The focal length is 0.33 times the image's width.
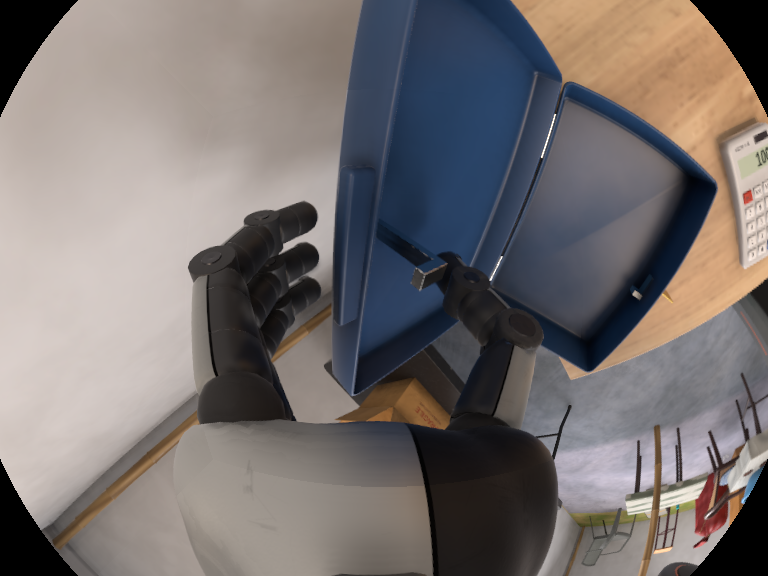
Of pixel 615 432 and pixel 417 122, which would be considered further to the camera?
pixel 615 432

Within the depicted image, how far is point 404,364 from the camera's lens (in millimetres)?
823

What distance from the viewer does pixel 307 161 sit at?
0.842 ft

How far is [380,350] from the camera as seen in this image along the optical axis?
21.0 centimetres

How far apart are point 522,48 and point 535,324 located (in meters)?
0.168

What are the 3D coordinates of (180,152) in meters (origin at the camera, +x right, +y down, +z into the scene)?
(-0.142, -0.095, 0.118)

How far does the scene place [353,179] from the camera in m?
0.070

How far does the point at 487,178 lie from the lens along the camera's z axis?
0.555ft

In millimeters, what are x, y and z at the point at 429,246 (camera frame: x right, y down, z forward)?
(31, -28, 169)

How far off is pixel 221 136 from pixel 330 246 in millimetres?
535

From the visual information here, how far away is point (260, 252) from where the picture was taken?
0.085 metres

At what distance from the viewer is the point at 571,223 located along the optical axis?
8.19 inches

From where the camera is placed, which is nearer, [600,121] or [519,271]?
[600,121]

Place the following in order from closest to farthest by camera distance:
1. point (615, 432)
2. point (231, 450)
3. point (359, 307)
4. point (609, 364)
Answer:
point (231, 450)
point (359, 307)
point (609, 364)
point (615, 432)

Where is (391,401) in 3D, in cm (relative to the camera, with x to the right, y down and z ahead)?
(2.5, 37.3, 77.5)

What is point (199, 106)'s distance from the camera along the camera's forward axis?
0.329ft

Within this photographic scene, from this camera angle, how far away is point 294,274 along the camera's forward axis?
0.384 feet

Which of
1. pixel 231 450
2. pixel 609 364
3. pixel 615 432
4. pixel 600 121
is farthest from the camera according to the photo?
pixel 615 432

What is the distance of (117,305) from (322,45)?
308 millimetres

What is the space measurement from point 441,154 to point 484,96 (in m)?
0.051

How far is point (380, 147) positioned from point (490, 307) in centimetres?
7.4
